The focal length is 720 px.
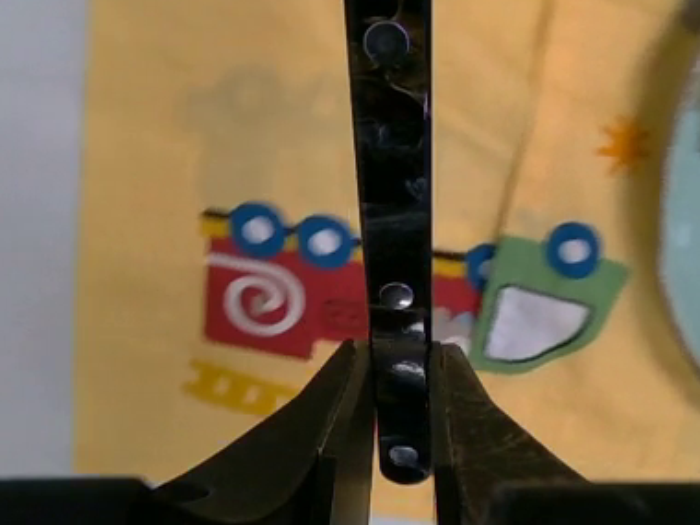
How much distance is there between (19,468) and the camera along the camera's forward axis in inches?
10.35

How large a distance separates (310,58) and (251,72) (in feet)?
0.059

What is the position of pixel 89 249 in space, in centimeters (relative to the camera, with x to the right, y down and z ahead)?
(-8.1, -0.4, 23.7)

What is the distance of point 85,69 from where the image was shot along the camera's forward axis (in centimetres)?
22.0

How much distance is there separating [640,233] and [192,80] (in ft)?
0.480

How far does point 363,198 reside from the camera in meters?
0.115

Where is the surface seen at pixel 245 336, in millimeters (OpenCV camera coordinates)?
(-34, 25, 244)

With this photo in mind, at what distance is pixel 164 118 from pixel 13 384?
0.105m

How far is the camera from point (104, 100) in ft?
0.730

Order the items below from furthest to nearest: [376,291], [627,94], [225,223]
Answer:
[225,223] > [627,94] > [376,291]

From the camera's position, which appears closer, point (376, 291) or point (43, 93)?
point (376, 291)

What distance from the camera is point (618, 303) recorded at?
0.762ft

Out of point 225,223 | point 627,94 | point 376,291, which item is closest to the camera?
point 376,291

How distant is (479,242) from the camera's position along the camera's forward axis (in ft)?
0.756

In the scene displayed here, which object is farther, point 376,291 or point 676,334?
point 676,334

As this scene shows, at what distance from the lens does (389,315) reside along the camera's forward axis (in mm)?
129

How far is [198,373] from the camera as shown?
0.816 feet

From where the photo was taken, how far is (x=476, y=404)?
4.07 inches

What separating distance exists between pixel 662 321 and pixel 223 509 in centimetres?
20.4

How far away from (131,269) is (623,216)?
0.158 meters

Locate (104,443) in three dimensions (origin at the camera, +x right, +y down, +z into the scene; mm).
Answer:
(-85, 63, 258)

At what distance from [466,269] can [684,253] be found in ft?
0.226

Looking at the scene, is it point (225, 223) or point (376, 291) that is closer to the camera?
point (376, 291)
